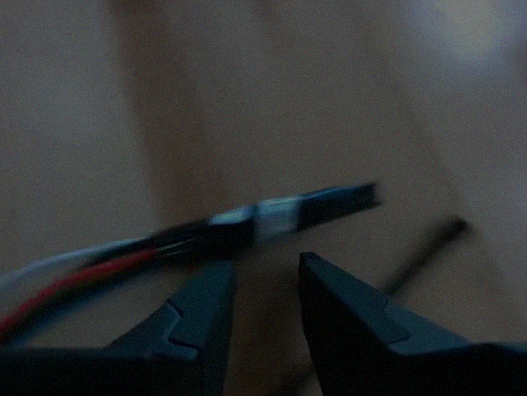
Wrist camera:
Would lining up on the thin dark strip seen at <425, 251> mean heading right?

yep

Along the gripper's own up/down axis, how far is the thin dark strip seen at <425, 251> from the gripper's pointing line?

up: 0.9 cm

